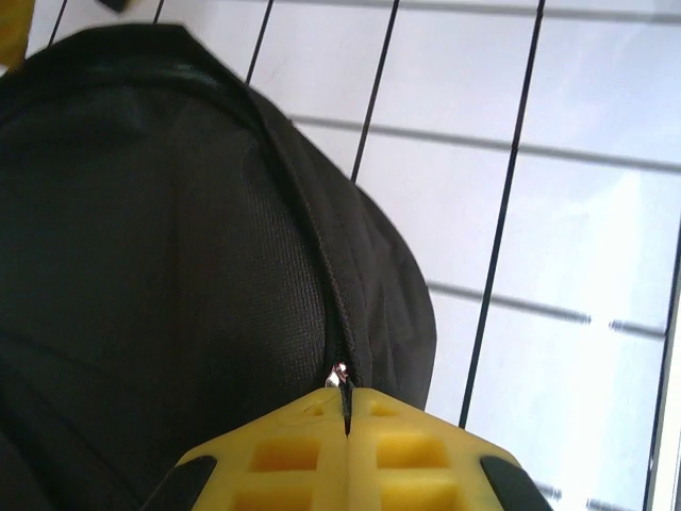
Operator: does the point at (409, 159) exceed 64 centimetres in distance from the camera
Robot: No.
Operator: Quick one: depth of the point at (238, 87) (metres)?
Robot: 0.163 metres.
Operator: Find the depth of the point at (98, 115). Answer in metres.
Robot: 0.205 metres.
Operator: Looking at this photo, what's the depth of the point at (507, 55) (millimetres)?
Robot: 285 millimetres.
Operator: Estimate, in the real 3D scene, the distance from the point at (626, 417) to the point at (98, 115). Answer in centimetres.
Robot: 32.2 centimetres.
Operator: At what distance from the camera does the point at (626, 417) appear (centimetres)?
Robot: 23.3 centimetres.
